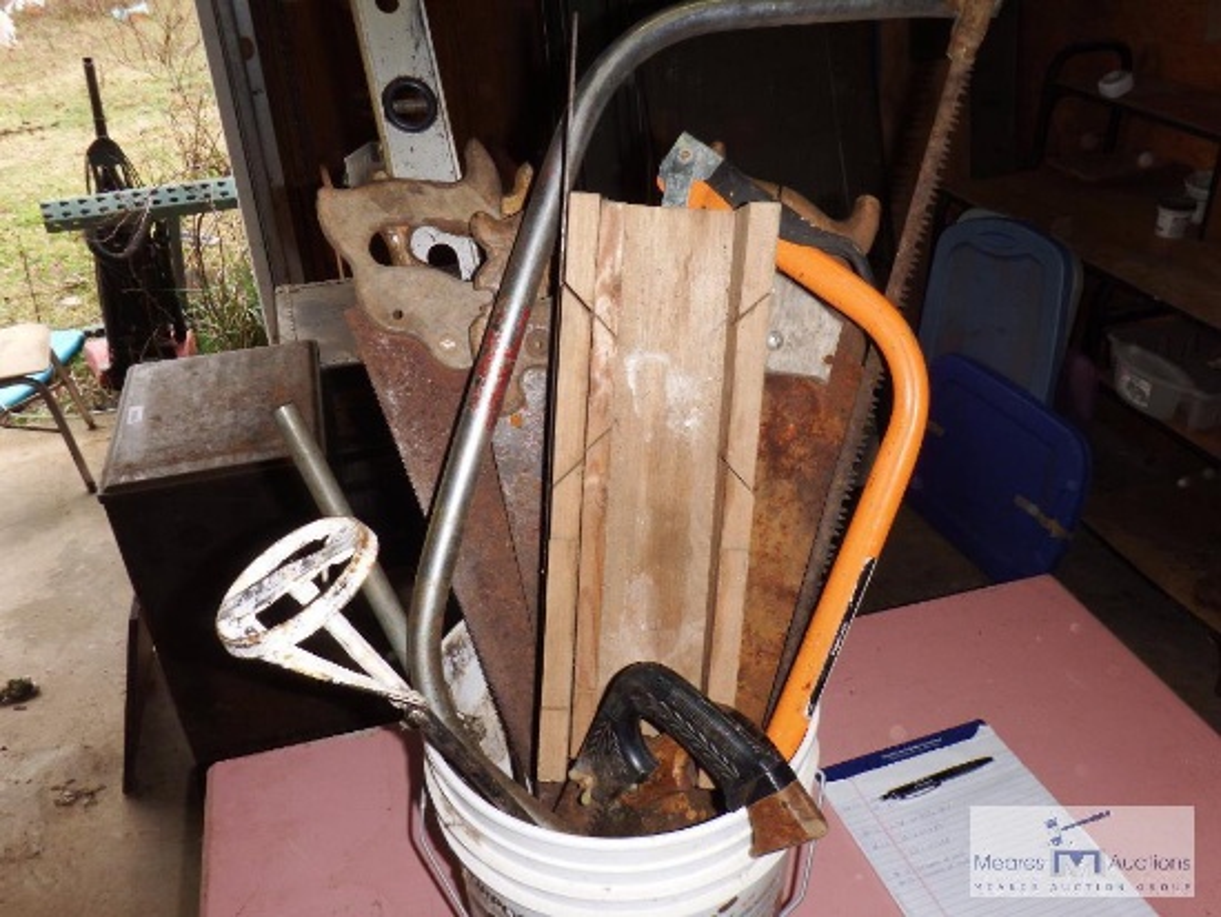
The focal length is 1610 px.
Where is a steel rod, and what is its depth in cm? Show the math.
Pixel: (342, 507)
Endpoints: (283, 405), (409, 669)
Size in the image = √((409 − 283)² + (669 − 405)²) = 293 px
Physical size ≈ 19.0 cm
Distance from the camera = focal length × physical size / size in the image = 1610 × 19.0 / 293 = 104.4 cm
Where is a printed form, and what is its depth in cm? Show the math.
Pixel: (940, 829)
Endpoints: (831, 767), (1153, 913)
Size in the image = √((1153 − 831)² + (913 − 767)²) = 354 px
Physical size ≈ 27.2 cm
Distance from the camera = focal length × physical size / size in the image = 1610 × 27.2 / 354 = 123.7 cm
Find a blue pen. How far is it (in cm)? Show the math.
Pixel: (935, 780)
Endpoints: (882, 798), (991, 758)
Size in the image = √((991 − 882)² + (798 − 758)²) = 116 px
Physical size ≈ 9.0 cm
Distance from the camera = focal length × physical size / size in the image = 1610 × 9.0 / 116 = 124.9 cm
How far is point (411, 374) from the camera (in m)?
1.111
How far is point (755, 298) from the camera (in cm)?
105.1
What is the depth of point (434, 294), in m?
1.099
